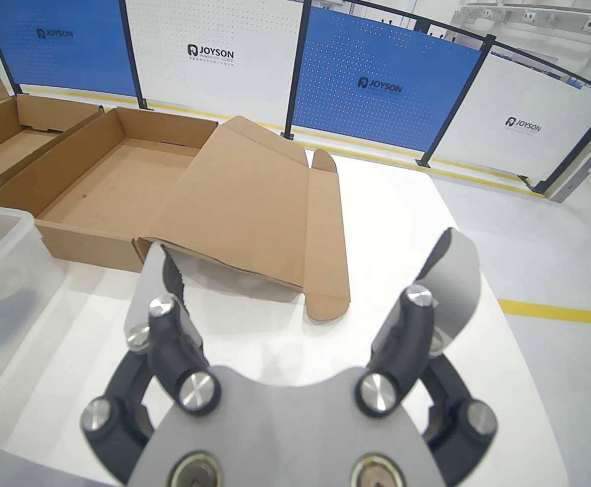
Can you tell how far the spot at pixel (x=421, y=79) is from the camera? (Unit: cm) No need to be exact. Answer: about 189 centimetres
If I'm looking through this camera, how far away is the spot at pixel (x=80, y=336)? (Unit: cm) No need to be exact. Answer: about 24 centimetres
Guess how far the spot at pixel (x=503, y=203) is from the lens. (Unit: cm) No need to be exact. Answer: about 204 centimetres
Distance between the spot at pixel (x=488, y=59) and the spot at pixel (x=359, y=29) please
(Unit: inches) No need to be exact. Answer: about 42 inches
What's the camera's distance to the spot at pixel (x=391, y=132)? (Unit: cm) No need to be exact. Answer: about 226 centimetres
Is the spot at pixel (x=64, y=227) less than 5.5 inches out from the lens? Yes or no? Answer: no
